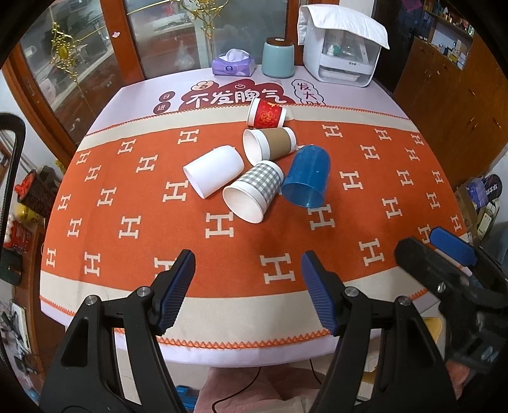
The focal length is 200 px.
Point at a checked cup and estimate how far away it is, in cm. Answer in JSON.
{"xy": [254, 191], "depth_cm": 28.9}
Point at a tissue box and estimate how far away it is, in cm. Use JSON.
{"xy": [233, 65], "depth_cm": 57.4}
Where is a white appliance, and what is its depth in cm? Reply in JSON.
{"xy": [341, 56], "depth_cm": 49.5}
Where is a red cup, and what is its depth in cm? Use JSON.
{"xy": [267, 114], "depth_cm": 40.6}
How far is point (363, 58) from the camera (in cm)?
49.6
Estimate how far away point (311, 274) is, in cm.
10.6
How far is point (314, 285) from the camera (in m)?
0.100
